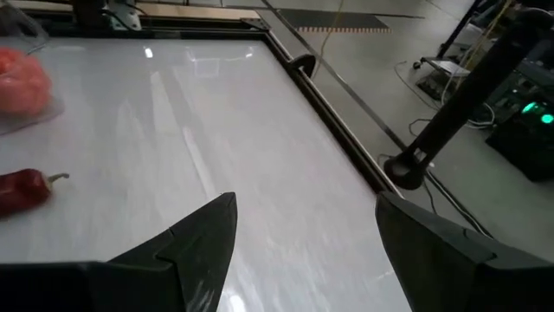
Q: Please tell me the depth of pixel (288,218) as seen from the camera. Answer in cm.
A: The camera sees pixel (288,218) at a depth of 37.7 cm.
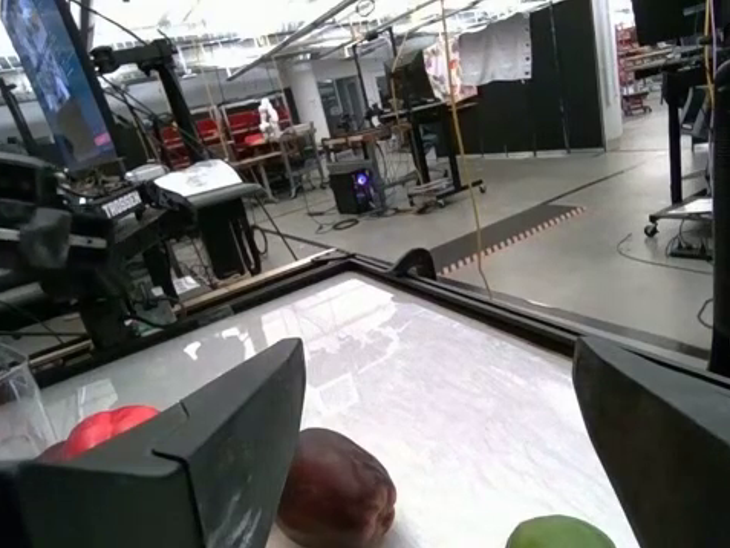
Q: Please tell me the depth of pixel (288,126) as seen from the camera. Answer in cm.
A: The camera sees pixel (288,126) at a depth of 582.3 cm.
